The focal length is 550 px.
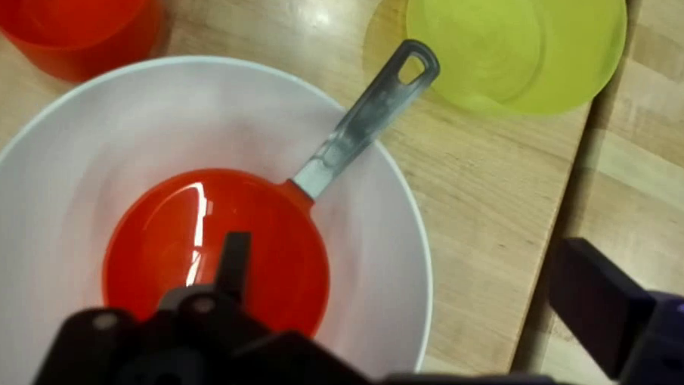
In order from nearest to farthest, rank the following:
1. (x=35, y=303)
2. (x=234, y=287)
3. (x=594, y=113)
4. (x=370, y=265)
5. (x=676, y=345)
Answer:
(x=676, y=345)
(x=234, y=287)
(x=35, y=303)
(x=370, y=265)
(x=594, y=113)

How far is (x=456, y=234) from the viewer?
321 millimetres

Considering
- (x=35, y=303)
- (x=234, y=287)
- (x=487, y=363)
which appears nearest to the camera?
(x=234, y=287)

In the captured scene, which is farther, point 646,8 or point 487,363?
point 646,8

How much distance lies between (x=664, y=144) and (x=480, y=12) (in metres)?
0.15

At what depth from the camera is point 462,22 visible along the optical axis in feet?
1.10

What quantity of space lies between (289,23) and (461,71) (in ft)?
0.34

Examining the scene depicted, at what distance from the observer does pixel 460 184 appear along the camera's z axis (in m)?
0.33

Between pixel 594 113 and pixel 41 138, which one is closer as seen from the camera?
pixel 41 138

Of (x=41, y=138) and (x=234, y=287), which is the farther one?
(x=41, y=138)

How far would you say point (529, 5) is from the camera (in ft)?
1.15

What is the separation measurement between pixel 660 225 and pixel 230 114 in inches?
11.13

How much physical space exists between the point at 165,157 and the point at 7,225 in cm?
7.3

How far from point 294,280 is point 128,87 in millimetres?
109

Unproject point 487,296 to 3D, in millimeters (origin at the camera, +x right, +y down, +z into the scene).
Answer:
(83, 60, 323)

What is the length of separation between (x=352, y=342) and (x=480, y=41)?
0.19 metres

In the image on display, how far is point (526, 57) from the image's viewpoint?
346 mm

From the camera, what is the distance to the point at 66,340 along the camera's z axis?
0.320ft

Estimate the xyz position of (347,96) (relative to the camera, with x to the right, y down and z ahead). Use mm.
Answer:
(3, -54, 312)

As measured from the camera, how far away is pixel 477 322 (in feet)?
1.05

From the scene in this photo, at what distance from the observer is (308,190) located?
0.796ft

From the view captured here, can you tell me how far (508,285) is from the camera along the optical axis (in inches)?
12.87

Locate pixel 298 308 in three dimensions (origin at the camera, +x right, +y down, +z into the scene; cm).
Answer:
(-2.0, 5.3, 25.2)
